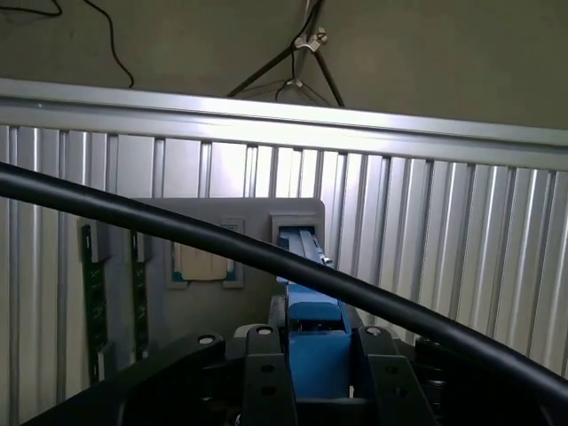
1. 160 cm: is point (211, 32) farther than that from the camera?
No.
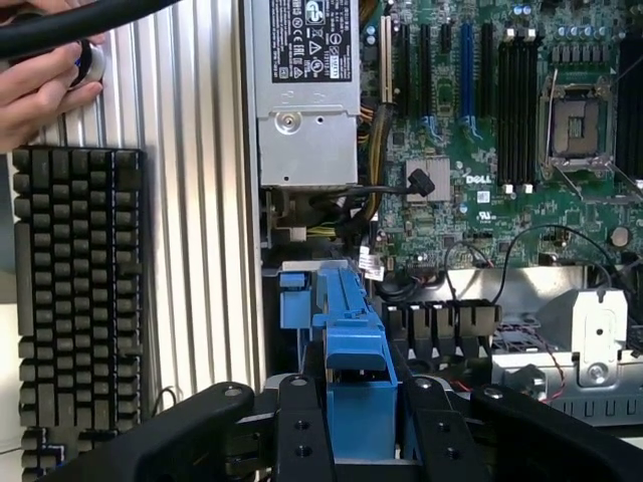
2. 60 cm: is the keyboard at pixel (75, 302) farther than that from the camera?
No.
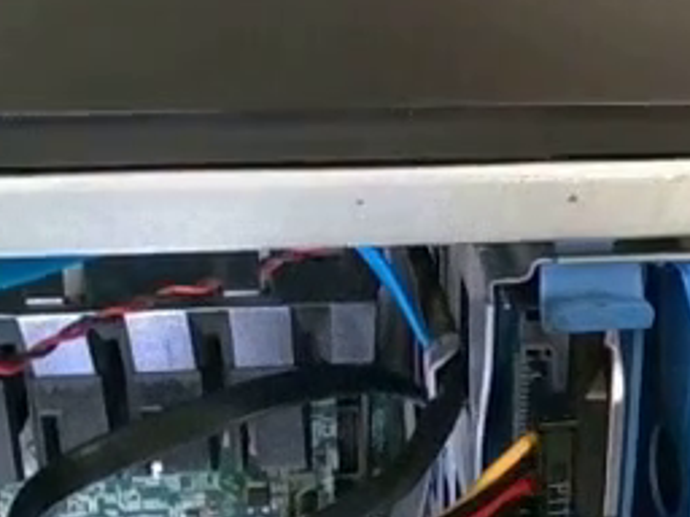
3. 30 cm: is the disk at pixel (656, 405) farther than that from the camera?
No.
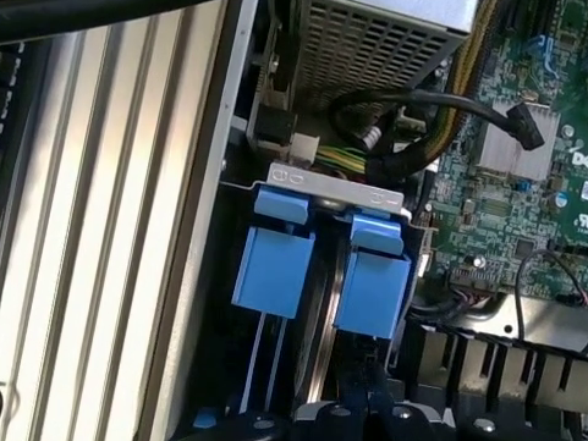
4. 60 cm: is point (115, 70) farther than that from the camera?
No.
